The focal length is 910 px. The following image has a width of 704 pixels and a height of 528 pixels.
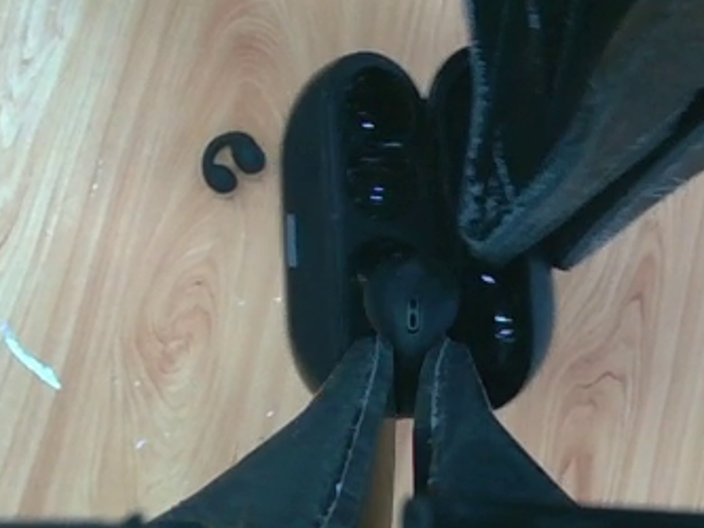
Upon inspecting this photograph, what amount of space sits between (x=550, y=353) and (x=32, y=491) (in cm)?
23.2

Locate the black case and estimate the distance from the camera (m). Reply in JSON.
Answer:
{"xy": [335, 201], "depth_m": 0.157}

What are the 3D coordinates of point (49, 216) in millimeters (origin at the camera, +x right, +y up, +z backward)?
(-120, 19, -376)

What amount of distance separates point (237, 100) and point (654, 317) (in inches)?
8.87

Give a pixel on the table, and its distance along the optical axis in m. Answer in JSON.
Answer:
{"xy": [11, 74], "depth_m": 0.374}

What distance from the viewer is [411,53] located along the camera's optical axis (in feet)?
1.359

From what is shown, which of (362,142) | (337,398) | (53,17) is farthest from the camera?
(53,17)

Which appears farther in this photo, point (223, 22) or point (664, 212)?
point (664, 212)

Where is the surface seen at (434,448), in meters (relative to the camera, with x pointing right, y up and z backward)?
(0.009, -0.020, -0.097)

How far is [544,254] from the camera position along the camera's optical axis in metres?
0.155

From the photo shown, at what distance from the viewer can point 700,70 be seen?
0.321 feet

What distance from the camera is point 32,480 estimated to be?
0.372 metres

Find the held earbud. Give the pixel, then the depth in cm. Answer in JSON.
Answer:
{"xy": [413, 303], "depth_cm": 14.8}

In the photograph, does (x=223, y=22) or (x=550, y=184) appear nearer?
(x=550, y=184)

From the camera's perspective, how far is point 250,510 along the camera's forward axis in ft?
0.269

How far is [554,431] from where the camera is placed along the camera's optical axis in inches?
16.74

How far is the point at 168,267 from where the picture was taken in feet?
1.267

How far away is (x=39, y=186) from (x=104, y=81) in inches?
2.00

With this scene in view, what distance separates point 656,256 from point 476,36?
32.7 cm

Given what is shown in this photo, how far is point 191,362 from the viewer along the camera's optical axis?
0.388 m
